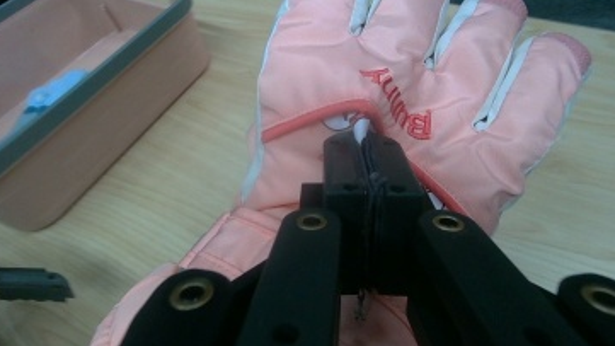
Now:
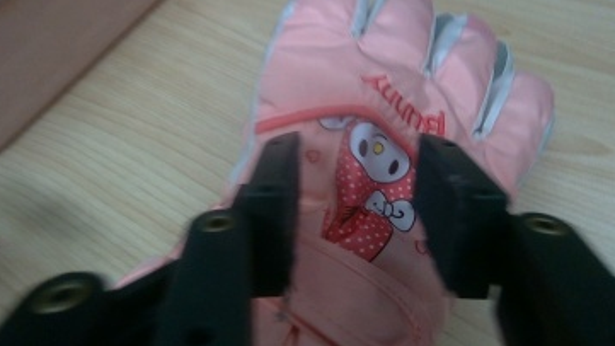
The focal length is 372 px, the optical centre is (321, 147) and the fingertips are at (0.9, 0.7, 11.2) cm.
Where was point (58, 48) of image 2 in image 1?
[104, 143]
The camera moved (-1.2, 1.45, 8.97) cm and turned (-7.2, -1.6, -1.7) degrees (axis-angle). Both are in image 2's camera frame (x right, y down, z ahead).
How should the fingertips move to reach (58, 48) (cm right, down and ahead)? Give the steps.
In image 1: (104, 143)
Lens distortion: small
Corrected for the turn = (104, 143) rotated by (7.2, 1.6, 1.7) degrees = (116, 90)
Disparity in x = 116 − 58 = 58 px
Pixels from centre = 116 − 321 = -205 px
Depth = (focal length × move right − pixels from centre × move ahead) / disparity = (372 × (-1.2) − (-205) × 8.97) / 58 = (-446.4 − (-1838.85)) / 58 = 1392.45 / 58 = 24.0 cm
Right of the camera ≈ -17.2 cm
Down from the camera ≈ -6.5 cm
From the fingertips = (right, down, depth) − fingertips = (-17.2, -6.5, 24.0) − (0.9, 0.7, 11.2) = (-18.1, -7.2, 12.8) cm
Between the fingers? no
